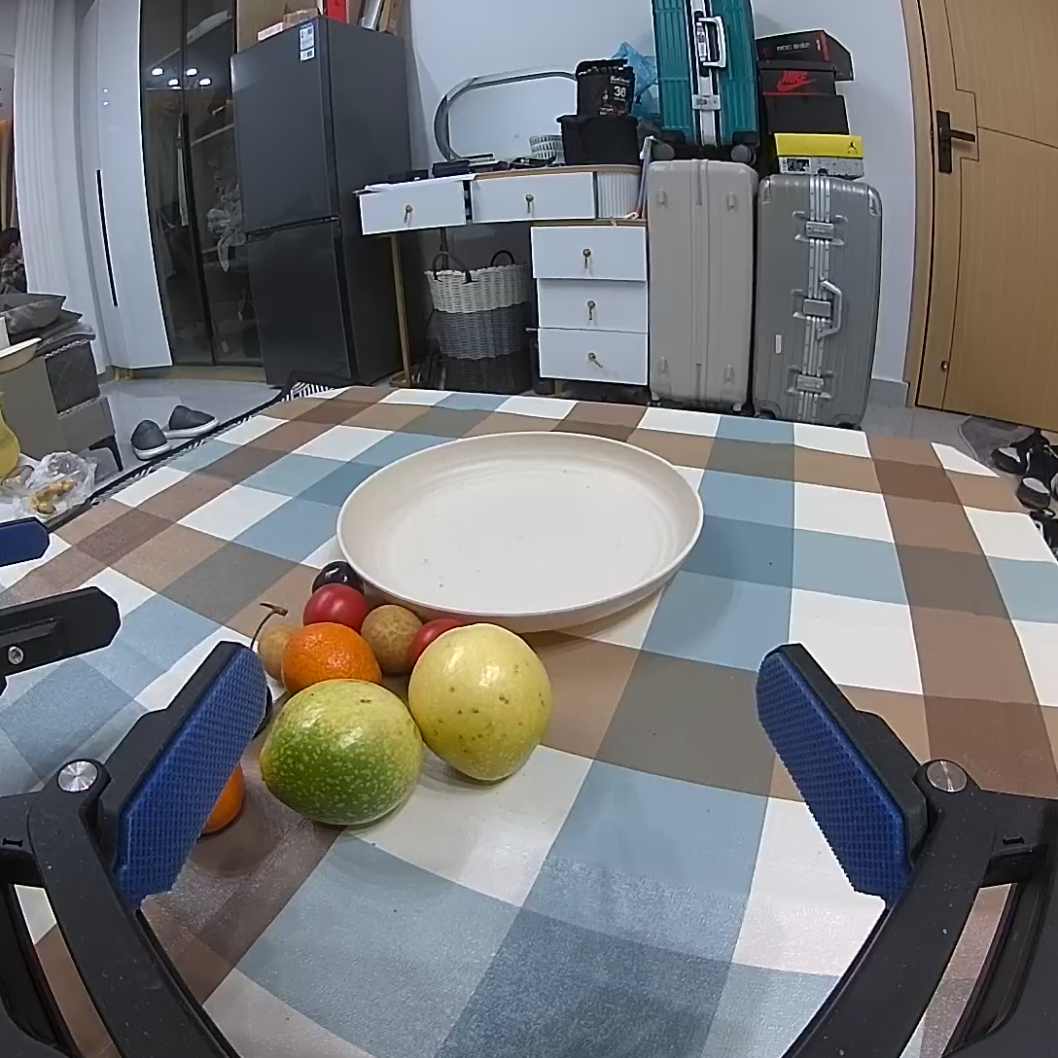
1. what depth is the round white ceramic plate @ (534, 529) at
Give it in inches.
The round white ceramic plate @ (534, 529) has a depth from the camera of 14.9 in.
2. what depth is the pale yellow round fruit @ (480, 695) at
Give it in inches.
The pale yellow round fruit @ (480, 695) has a depth from the camera of 7.5 in.
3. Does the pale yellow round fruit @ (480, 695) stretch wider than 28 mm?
Yes
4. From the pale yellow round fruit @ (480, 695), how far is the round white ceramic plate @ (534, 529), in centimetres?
The real-world distance between the pale yellow round fruit @ (480, 695) and the round white ceramic plate @ (534, 529) is approximately 19.4 cm.
